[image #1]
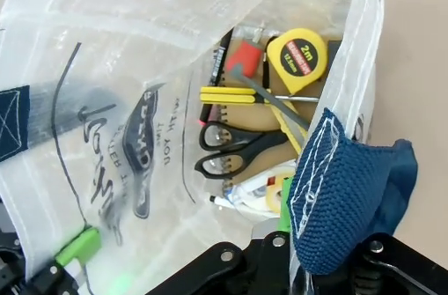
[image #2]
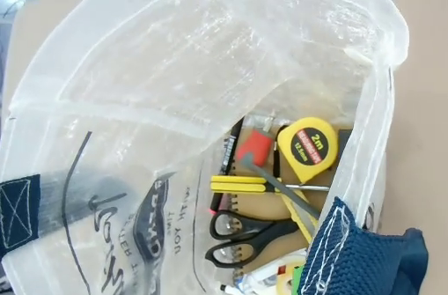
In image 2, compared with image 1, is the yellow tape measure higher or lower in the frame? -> lower
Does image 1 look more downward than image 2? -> yes
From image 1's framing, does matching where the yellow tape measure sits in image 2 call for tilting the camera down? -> no
